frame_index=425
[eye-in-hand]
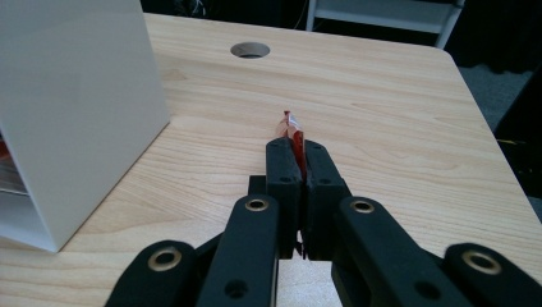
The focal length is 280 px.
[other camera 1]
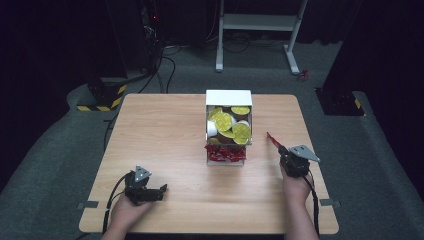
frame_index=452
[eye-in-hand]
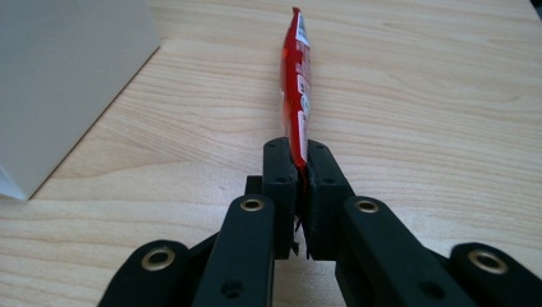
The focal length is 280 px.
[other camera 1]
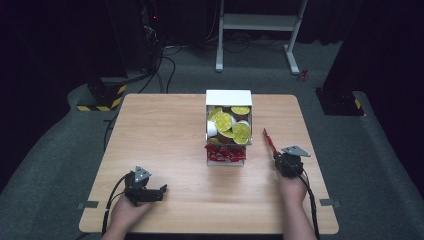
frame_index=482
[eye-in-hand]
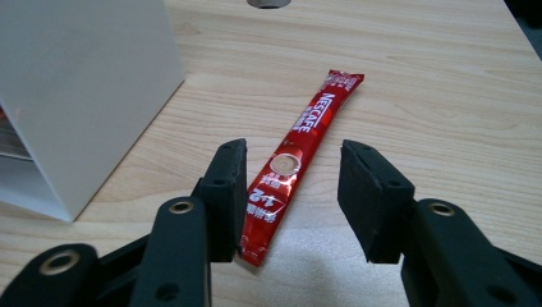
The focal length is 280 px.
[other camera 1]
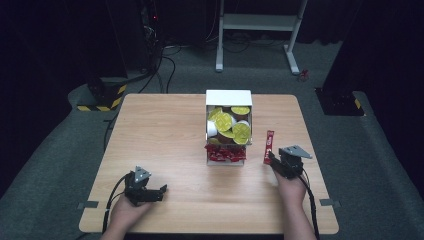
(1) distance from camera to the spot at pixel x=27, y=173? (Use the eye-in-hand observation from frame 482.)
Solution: 15.9 cm
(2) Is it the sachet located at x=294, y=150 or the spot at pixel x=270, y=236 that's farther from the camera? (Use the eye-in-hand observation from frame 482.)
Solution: the sachet located at x=294, y=150
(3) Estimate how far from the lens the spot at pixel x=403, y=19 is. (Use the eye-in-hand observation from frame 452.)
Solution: 22.0 cm
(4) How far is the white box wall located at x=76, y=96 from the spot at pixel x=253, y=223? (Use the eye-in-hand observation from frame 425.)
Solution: 13.3 cm
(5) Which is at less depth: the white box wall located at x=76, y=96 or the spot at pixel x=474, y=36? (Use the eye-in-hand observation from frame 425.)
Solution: the white box wall located at x=76, y=96
